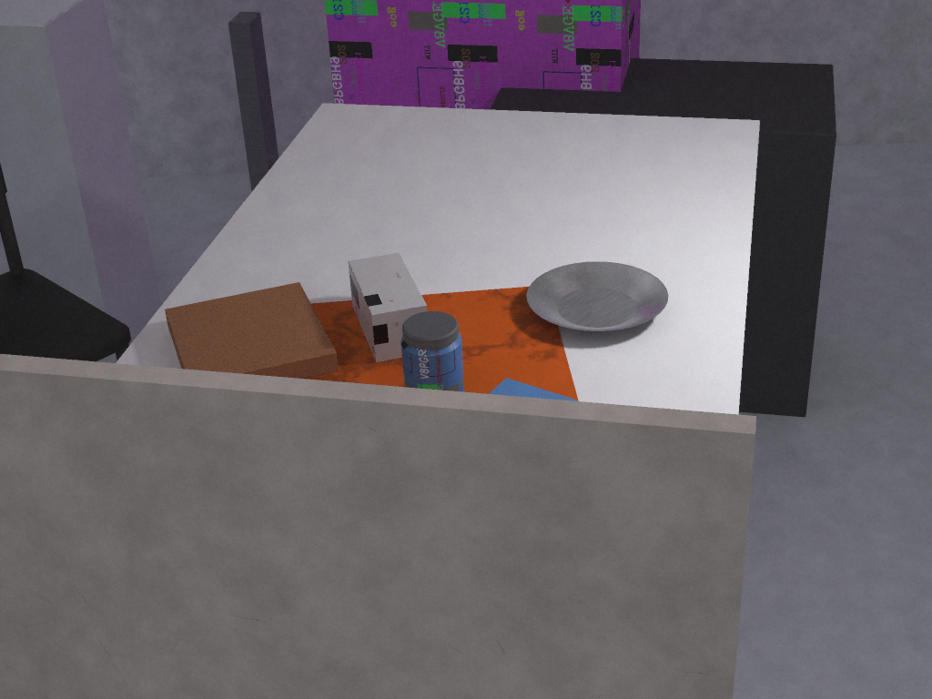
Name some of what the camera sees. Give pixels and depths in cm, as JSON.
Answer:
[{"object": "plate", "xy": [597, 296], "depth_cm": 168.2}, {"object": "jar", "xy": [432, 352], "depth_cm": 144.0}]

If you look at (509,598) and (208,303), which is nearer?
(509,598)

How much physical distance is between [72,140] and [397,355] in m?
1.737

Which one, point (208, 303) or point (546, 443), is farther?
point (208, 303)

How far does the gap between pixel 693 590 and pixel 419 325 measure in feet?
2.010

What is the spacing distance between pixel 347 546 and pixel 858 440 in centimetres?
221.2

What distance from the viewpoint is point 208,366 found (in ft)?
5.052

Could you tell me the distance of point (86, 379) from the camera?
3.034ft

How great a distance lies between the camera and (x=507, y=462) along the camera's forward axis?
34.88 inches

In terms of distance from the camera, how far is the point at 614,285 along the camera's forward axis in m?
1.698

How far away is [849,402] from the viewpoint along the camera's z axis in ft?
10.103

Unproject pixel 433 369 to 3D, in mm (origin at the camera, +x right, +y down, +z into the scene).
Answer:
(-35, 21, 1448)

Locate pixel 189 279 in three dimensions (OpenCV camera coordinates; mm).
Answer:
(-364, -92, 1775)

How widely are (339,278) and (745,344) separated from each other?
1439mm

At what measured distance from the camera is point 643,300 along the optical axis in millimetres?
1659

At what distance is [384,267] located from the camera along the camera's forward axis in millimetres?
1641

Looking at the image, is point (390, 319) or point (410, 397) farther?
point (390, 319)

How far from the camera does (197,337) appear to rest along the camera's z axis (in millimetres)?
1596
